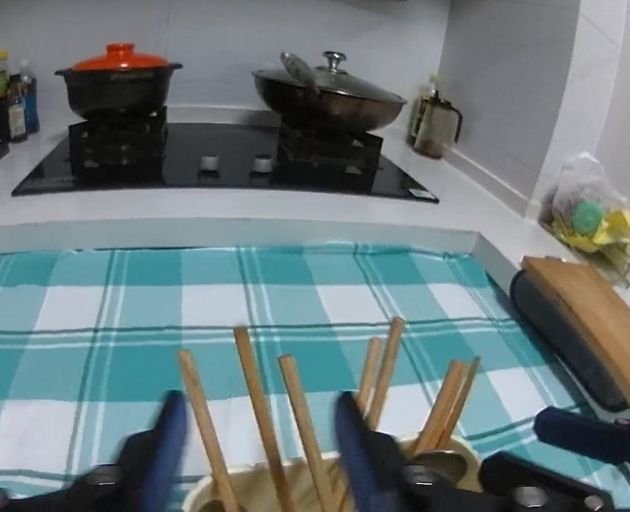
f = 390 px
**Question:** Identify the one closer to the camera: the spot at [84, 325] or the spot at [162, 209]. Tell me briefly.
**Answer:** Pretty sure it's the spot at [84, 325].

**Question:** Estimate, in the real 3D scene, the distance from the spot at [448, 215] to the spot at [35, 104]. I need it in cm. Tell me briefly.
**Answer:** My estimate is 98.5 cm.

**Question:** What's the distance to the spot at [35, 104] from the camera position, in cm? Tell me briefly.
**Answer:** About 73.8 cm from the camera.

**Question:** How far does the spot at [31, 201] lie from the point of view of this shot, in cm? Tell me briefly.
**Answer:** About 45.5 cm.

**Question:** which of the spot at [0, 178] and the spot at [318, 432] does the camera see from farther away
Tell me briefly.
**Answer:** The spot at [0, 178], by depth.

